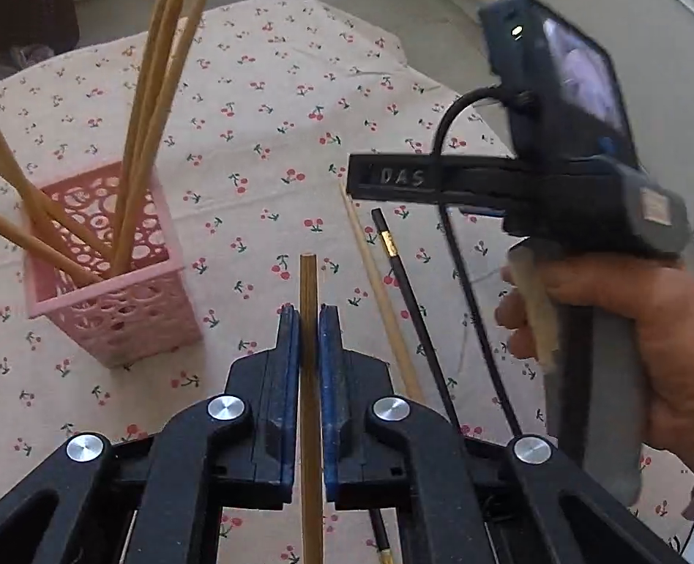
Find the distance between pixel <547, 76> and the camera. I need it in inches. 5.6 in
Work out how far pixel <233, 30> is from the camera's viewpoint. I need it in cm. 40.7 cm
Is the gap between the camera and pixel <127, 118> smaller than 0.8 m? Yes
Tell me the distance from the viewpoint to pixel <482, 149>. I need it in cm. 37.6 cm
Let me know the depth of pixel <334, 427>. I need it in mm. 78 mm
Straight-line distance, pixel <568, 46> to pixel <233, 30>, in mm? 370 mm
